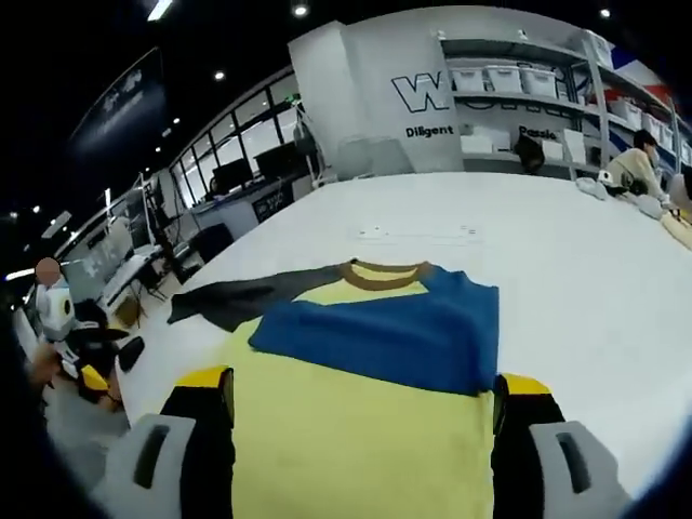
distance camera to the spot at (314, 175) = 2441 mm
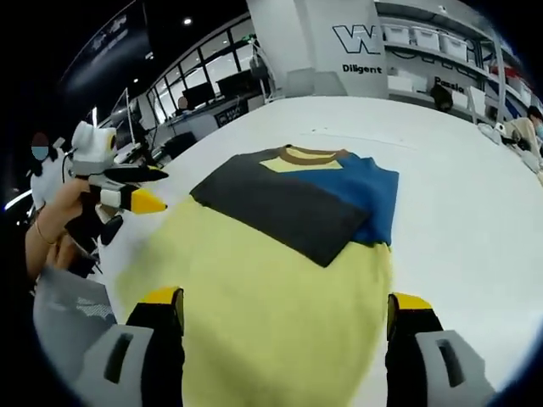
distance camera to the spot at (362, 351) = 102 mm
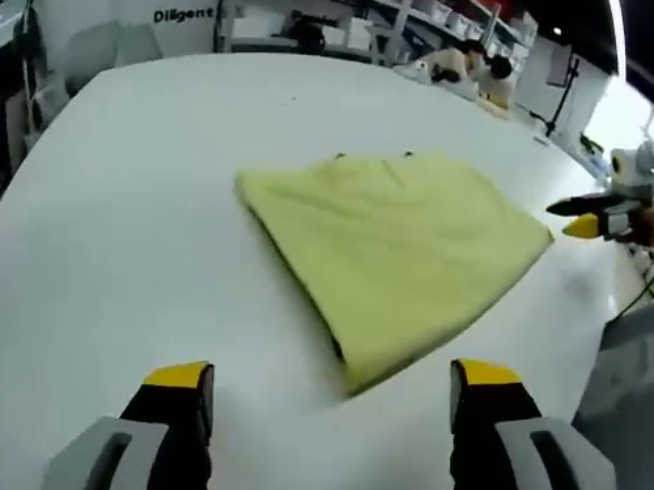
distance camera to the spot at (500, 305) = 211 mm
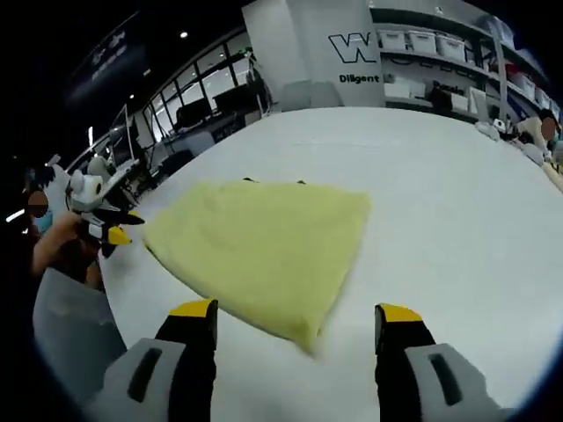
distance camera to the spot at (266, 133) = 661 mm
